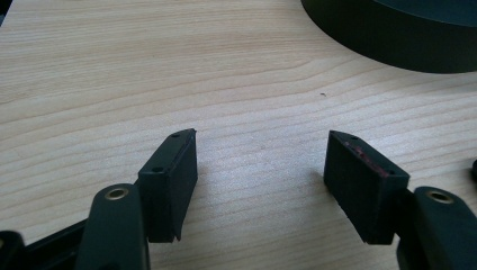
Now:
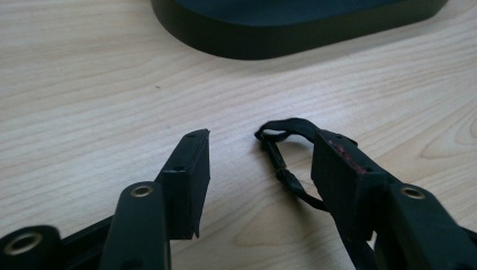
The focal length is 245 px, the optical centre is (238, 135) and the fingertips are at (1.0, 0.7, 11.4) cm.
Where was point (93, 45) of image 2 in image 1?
[245, 41]
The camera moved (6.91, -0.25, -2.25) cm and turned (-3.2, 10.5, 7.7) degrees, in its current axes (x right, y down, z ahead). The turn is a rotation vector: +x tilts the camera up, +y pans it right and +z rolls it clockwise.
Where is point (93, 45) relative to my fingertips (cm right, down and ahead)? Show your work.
In image 1: (245, 41)
Lens distortion: small
With the camera's turn undone = (245, 41) rotated by (3.2, -10.5, -7.7) degrees = (185, 26)
Parallax in x = 185 - 93 = 92 px
Pixels from centre = 185 - 238 = -53 px
Depth = (focal length · move right - pixels from centre · move ahead) / parallax = (245 · 6.91 - (-53) · (-2.25)) / 92 = (1692.95 - 119.25) / 92 = 1573.7 / 92 = 17.1 cm
Right of the camera = (x - centre x) · depth / focal length = (93 - 238) · 17.1 / 245 = -10.1 cm
Down from the camera = (y - centre y) · depth / focal length = (45 - 135) · 17.1 / 245 = -6.3 cm
Offset = (right, down, depth) - fingertips = (-10.1, -6.3, 17.1) - (1.0, 0.7, 11.4) = (-11.1, -7.0, 5.7) cm
Would closing now pinch that exact spot? no
